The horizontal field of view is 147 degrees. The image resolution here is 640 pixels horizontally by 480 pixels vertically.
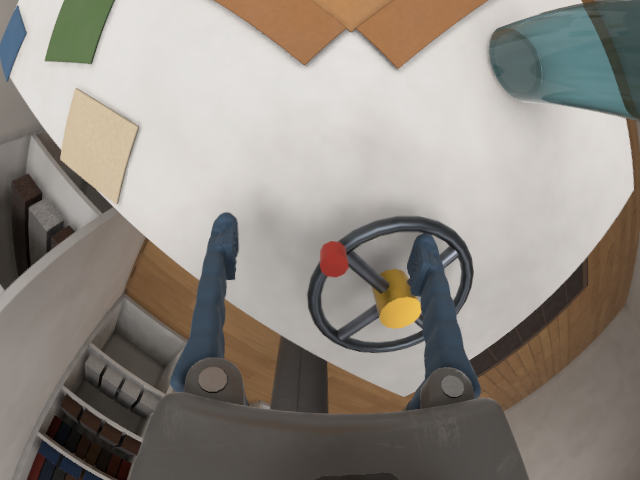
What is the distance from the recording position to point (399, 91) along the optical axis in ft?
0.595

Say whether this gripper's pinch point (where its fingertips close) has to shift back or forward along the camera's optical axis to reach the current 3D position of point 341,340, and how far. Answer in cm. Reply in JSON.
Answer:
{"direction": "forward", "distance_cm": 4.7}

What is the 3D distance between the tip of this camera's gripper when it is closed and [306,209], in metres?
0.067

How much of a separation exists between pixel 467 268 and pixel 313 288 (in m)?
0.131

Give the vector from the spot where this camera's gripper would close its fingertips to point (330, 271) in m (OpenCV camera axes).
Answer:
(0.002, 0.019, -0.021)

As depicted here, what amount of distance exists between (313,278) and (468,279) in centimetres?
13.5

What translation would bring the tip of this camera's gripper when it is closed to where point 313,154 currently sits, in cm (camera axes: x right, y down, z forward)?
(-1.0, -7.6, 3.3)

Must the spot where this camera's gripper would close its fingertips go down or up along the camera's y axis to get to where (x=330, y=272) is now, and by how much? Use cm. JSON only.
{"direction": "down", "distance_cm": 1.9}

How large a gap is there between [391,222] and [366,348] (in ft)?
0.446

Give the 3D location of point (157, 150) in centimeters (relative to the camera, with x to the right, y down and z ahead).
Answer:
(-16.2, -8.9, 20.2)

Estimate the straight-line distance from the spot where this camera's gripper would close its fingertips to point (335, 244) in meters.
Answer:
0.018

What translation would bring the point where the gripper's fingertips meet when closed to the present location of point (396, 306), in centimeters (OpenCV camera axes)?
(5.5, 5.1, 0.7)

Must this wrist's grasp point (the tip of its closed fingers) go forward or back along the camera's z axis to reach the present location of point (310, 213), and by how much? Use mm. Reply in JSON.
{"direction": "forward", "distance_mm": 59}

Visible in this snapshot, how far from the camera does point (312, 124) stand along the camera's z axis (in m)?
0.197

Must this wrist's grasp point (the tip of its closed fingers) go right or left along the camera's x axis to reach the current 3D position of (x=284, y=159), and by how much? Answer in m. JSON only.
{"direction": "left", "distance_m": 0.036}

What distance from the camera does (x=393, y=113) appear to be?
19.1 centimetres

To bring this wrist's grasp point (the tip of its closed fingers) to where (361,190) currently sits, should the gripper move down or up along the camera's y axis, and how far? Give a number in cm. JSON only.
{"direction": "up", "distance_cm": 4.7}

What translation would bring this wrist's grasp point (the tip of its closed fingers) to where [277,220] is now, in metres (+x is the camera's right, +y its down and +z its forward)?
(-0.046, -0.020, 0.062)

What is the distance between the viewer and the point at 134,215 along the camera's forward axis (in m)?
0.234

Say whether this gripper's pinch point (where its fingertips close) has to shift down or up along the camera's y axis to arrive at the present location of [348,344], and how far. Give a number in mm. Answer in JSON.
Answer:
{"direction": "down", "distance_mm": 100}
